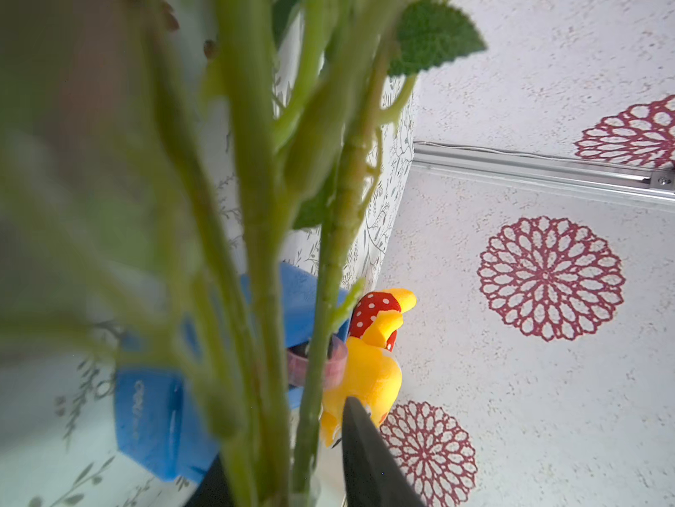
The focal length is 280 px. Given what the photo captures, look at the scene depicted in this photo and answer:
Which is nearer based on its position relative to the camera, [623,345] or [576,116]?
[576,116]

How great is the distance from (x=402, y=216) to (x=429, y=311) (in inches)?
7.43

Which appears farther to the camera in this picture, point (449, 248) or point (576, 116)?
point (449, 248)

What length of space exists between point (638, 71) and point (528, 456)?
0.529 metres

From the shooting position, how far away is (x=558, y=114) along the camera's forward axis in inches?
17.47

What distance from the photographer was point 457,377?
1.795 ft

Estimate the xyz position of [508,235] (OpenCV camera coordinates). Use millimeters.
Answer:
(318, -31, 568)

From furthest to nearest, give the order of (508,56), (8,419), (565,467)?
1. (565,467)
2. (508,56)
3. (8,419)

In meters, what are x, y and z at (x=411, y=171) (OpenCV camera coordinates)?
(0.154, -0.165, 0.629)

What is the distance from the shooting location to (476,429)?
1.730 feet

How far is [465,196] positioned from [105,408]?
0.627m

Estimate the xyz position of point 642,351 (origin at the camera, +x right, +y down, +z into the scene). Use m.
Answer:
(0.474, 0.144, 0.497)

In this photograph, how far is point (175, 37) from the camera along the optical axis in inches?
2.97

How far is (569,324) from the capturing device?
1.719 feet

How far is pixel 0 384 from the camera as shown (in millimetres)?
55

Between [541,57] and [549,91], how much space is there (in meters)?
0.060

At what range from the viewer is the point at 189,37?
0.079m

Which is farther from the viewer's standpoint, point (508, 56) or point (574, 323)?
point (574, 323)

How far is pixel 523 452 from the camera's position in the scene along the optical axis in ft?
1.667

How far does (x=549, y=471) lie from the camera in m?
0.497

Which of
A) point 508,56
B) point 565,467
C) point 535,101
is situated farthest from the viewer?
point 565,467

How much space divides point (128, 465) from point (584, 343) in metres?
0.643

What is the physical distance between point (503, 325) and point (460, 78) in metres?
0.397
